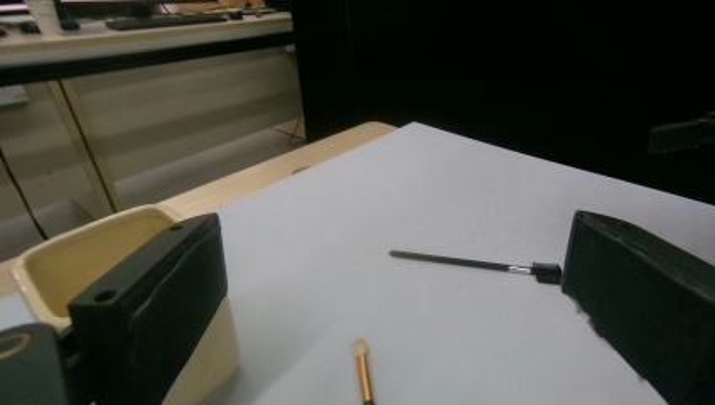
**Question:** Determine whether pixel [290, 248] or pixel [213, 348] is closer to the camera.
**Answer:** Pixel [213, 348] is nearer.

**Question:** which is deeper pixel [243, 194] or pixel [693, 323]
**Answer:** Pixel [243, 194] is the more distant one.

**Question:** What's the as-the-crow-flies distance from pixel [243, 194] to pixel [427, 215]?
**Answer:** I'd say 252 mm.

**Question:** between pixel [427, 215] and pixel [462, 329] which is further from camera
**Answer:** The more distant is pixel [427, 215].

